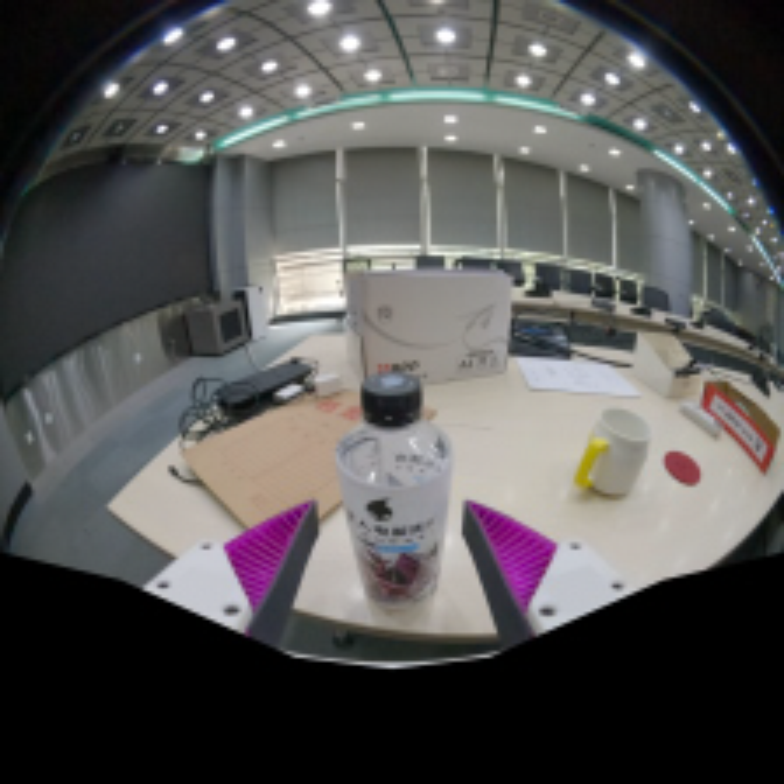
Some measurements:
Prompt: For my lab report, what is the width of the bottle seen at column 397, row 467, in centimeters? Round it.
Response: Just about 5 centimeters.

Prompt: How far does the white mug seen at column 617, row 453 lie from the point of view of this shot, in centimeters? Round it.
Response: About 27 centimeters from the camera.

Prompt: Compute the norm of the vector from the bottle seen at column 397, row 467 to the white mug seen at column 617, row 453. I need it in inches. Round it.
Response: 11 inches

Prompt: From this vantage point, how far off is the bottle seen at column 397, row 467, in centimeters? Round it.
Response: Around 15 centimeters.

